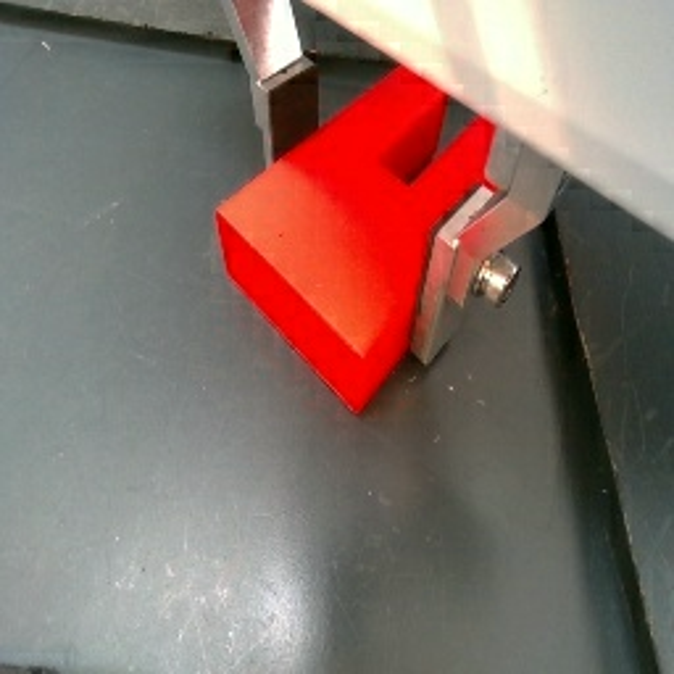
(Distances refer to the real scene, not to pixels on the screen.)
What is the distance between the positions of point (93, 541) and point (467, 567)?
10.0 centimetres

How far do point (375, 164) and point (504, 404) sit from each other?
76mm

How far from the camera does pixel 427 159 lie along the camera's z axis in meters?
0.189

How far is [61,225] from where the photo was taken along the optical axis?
15.7 cm

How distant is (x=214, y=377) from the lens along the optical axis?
0.132m

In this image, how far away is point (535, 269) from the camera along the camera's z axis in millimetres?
158

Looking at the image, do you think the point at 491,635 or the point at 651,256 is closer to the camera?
the point at 491,635

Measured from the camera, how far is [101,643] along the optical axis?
0.323 ft

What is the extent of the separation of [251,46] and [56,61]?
13.6cm

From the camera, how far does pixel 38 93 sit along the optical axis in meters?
0.192

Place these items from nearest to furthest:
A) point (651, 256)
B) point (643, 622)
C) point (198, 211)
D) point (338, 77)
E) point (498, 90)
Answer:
point (498, 90) → point (643, 622) → point (651, 256) → point (198, 211) → point (338, 77)

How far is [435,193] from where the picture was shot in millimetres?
143

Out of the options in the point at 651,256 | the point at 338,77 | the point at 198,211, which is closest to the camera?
the point at 651,256

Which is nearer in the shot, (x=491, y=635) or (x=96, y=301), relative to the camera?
(x=491, y=635)

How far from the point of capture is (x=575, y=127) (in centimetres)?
6.3

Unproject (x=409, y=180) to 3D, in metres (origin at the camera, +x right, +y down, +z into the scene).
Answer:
(0.035, -0.053, 0.181)

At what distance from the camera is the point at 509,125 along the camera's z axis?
0.070 meters

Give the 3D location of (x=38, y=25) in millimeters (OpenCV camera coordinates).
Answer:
(-154, -125, 217)

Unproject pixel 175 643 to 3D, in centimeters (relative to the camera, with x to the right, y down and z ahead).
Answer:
(-3.7, 5.5, 9.9)

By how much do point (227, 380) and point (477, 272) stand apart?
7.8 cm

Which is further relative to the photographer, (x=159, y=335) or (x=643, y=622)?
(x=159, y=335)
